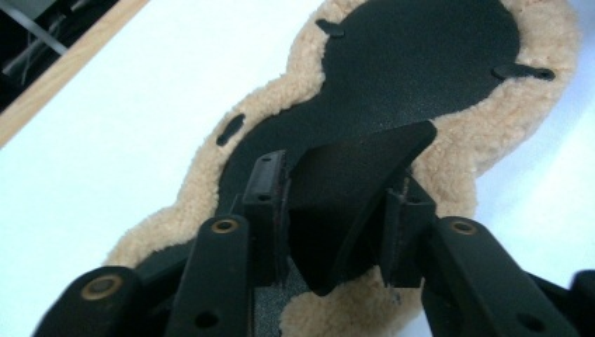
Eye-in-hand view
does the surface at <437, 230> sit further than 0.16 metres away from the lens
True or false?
False.
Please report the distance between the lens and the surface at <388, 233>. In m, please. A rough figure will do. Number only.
0.08
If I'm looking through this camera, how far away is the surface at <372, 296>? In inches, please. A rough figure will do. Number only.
4
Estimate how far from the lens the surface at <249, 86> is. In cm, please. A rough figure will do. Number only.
21
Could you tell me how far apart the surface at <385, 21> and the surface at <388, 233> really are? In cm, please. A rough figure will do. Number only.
13
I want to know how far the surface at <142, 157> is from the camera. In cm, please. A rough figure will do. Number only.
21
